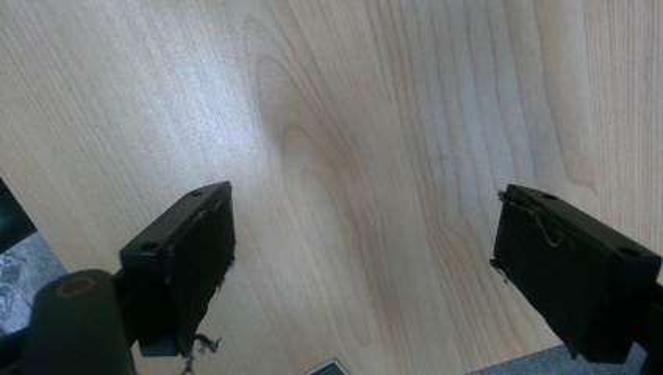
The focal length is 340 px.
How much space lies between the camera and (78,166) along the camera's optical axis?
0.14 m

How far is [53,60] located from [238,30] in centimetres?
7.2

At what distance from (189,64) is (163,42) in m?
0.01

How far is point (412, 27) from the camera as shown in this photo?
0.13 metres

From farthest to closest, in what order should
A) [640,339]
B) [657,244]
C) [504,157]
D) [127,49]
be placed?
[657,244], [504,157], [127,49], [640,339]

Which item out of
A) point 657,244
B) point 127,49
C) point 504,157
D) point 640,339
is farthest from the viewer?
point 657,244

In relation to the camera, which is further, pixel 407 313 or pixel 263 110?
pixel 407 313

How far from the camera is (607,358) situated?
69 millimetres

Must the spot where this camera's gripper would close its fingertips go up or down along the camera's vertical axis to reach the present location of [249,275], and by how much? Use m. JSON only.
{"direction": "down", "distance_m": 0.034}

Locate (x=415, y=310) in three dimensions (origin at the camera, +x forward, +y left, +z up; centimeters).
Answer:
(17.9, -4.5, -6.4)

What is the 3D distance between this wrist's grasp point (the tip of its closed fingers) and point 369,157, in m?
0.04

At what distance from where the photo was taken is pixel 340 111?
0.471 ft

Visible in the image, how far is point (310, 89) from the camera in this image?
0.14 meters

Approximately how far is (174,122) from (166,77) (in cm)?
1.8

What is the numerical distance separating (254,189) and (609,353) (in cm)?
12.8

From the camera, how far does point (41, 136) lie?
13.9 cm

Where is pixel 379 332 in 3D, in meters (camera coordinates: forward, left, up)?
(0.182, -0.026, -0.077)

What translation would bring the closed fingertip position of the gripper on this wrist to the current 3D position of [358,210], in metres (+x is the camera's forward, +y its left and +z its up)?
(0.046, -0.004, -0.002)

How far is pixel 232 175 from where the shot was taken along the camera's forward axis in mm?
150

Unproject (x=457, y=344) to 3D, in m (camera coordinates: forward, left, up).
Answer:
(0.188, -0.071, -0.087)

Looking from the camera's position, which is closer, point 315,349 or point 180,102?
point 180,102

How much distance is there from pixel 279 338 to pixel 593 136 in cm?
18.1

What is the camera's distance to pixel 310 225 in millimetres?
159

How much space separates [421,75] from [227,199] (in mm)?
94

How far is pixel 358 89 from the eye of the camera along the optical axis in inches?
5.56

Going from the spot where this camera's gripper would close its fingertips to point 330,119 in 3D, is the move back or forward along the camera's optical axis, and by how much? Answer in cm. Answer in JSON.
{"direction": "forward", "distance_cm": 3.2}

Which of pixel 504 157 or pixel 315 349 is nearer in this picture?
pixel 504 157
